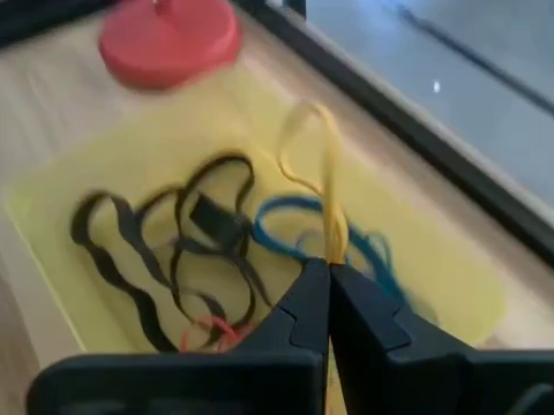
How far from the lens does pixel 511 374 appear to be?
0.112 feet

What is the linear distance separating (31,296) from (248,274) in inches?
6.05

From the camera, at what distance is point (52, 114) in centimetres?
36.5

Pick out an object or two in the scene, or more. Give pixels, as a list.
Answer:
- yellow rubber band (311, 145)

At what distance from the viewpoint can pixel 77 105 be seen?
0.370 m

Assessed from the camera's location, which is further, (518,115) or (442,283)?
(518,115)

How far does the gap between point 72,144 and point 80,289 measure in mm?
144

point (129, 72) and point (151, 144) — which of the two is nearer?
point (151, 144)

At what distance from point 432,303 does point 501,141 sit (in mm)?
1525

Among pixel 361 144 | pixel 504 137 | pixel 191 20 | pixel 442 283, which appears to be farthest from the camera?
pixel 504 137

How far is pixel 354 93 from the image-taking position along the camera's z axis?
1.115 ft

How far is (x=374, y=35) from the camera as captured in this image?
187.2 cm

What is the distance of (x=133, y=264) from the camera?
10.93 inches

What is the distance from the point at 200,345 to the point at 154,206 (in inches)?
4.37

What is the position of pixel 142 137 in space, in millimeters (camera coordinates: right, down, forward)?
(-119, -62, 339)

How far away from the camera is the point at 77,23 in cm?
44.4

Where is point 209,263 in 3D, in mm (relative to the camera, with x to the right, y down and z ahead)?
(-47, 39, 266)

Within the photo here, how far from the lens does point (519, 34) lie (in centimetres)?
184.8
